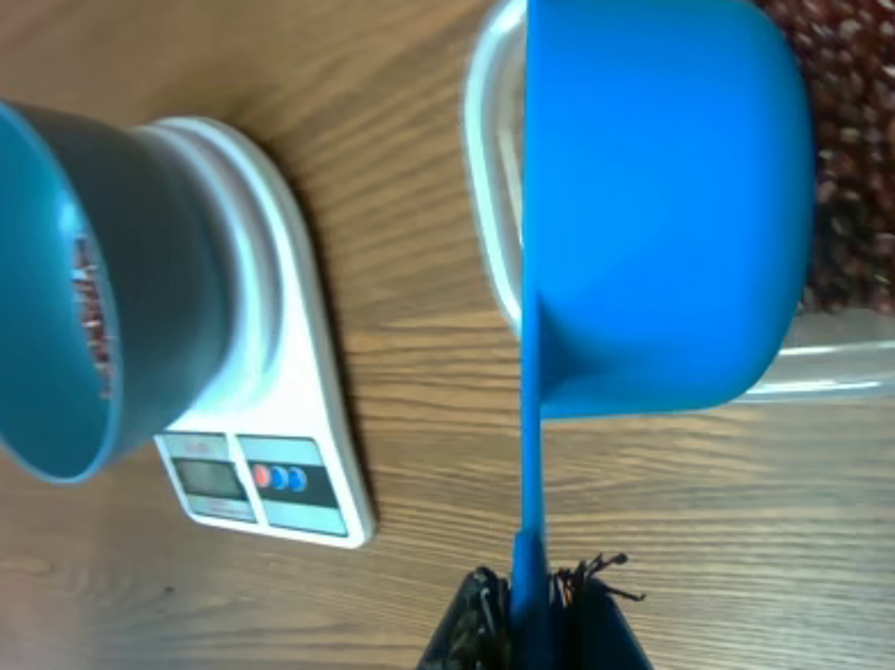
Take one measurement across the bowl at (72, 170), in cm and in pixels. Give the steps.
True span ≈ 13.8 cm
Edge pixels: (16, 105), (130, 448)
Span in the image = sqrt((130 - 16)^2 + (448 - 105)^2) = 361 px
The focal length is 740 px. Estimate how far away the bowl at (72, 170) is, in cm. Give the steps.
Depth = focal length * true span / span in the image = 740 * 13.8 / 361 = 28.3 cm
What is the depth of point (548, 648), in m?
0.073
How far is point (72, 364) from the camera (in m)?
0.387
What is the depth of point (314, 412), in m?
0.351
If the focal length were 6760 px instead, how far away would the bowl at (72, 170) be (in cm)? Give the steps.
Depth = focal length * true span / span in the image = 6760 * 13.8 / 361 = 258.4 cm
